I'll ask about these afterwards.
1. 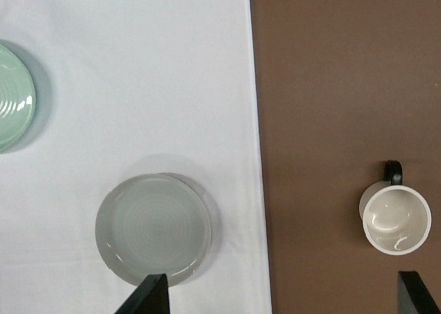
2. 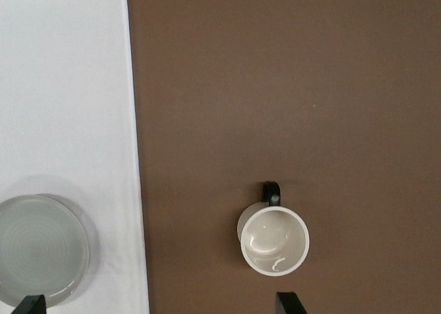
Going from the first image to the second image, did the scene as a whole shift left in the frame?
yes
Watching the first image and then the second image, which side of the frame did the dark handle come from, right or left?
right
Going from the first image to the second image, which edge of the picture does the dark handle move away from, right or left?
right
